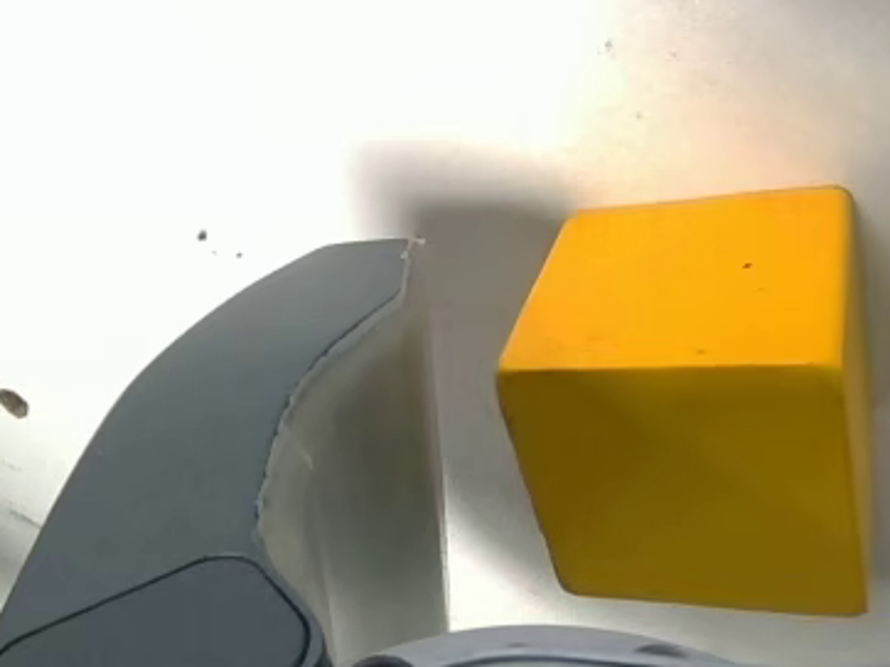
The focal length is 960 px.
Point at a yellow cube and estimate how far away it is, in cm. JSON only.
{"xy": [679, 375], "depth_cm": 10.7}
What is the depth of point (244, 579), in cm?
7.3
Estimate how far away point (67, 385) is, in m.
0.22
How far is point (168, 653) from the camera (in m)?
0.07
